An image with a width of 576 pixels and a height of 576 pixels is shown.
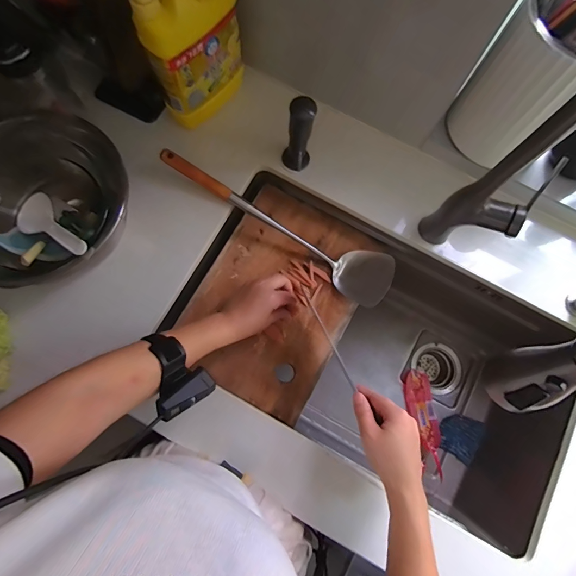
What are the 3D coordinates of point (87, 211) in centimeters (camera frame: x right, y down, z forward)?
(-30.6, -11.6, 54.0)

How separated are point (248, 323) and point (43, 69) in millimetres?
422

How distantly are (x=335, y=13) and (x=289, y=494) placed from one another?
2.389ft

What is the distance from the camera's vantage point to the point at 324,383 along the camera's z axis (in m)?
0.71

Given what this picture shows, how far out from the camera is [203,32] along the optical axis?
474 millimetres

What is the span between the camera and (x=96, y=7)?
0.44 m

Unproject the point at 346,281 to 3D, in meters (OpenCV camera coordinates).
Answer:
(0.098, -0.011, 0.589)

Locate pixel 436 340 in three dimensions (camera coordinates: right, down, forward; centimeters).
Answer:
(31.9, 11.4, 76.1)

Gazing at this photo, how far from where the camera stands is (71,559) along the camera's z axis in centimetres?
19.8

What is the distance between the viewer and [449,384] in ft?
2.45

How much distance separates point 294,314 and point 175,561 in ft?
1.30

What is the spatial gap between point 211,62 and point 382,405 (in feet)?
1.76

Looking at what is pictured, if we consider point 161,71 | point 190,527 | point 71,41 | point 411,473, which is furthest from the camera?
point 161,71

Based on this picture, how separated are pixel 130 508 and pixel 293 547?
0.987 ft

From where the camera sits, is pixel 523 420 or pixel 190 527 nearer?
pixel 190 527

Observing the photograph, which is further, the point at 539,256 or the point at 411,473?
the point at 539,256

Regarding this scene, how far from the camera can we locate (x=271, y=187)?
64.4 centimetres

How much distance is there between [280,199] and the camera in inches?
25.21

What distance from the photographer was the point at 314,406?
71.1 centimetres

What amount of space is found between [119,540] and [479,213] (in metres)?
0.50

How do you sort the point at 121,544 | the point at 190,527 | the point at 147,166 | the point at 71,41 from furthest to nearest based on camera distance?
the point at 147,166 > the point at 71,41 > the point at 190,527 > the point at 121,544

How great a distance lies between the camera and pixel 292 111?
1.625ft

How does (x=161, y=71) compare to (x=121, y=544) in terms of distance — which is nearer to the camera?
(x=121, y=544)
